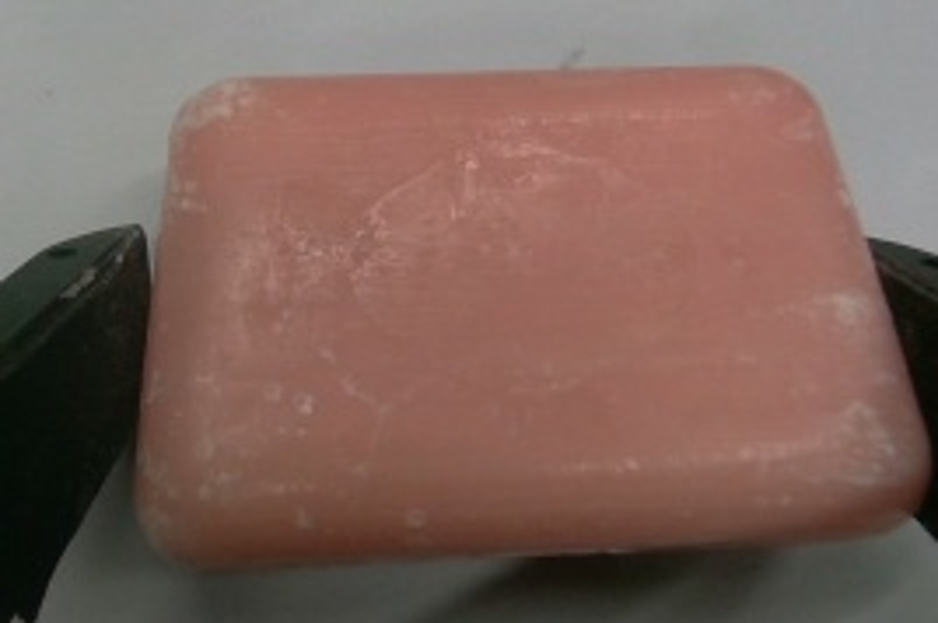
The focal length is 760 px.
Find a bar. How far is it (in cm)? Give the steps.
Pixel: (523, 316)
Endpoints: (151, 324), (886, 306)
Apparent size = √((886 − 151)² + (324 − 306)²) = 735 px
Physical size ≈ 6.9 cm
Distance from the camera = focal length × physical size / apparent size = 760 × 6.9 / 735 = 7.1 cm
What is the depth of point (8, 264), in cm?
10.7
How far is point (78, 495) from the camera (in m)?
0.07
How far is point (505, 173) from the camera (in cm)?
7.4
